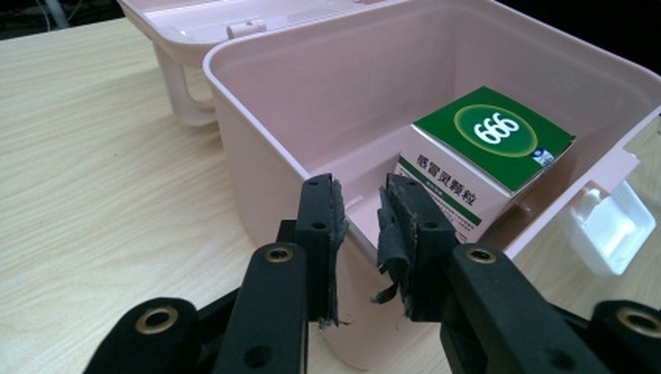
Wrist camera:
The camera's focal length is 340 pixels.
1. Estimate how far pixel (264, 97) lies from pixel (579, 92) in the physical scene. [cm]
About 20.5 cm.
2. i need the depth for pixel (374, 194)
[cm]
About 27.8 cm.
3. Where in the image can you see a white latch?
(611, 226)
